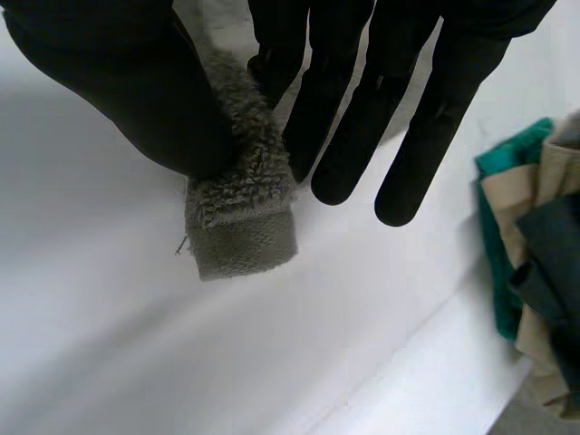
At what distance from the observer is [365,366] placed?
0.24m

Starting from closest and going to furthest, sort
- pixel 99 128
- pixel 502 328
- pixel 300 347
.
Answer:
pixel 99 128 → pixel 300 347 → pixel 502 328

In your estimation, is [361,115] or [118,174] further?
[118,174]

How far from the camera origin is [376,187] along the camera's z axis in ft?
0.84

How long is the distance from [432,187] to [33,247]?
0.27 meters

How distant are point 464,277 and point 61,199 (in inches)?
11.66

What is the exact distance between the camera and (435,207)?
28.8cm

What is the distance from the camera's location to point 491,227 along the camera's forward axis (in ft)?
1.04

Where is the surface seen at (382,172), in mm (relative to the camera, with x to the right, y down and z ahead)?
(70, -31, 260)

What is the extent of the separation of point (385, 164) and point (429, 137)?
0.13 m

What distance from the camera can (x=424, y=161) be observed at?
0.444ft

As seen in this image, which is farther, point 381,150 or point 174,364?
point 381,150

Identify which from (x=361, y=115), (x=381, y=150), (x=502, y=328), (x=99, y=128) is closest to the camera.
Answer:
(x=361, y=115)

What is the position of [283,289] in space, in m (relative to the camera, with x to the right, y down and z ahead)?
(-0.002, 0.044, 0.209)

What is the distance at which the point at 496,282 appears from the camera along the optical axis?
32.2 centimetres

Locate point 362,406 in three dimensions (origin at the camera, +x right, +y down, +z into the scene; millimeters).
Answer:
(49, 126, 233)

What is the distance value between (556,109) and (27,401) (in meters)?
0.56

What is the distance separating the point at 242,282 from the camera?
19.6cm

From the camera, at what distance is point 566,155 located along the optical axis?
26.8 cm

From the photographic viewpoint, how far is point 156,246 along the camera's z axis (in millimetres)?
175

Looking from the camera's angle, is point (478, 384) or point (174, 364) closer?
point (174, 364)

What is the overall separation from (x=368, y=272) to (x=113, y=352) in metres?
0.16

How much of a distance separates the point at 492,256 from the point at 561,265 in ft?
0.25
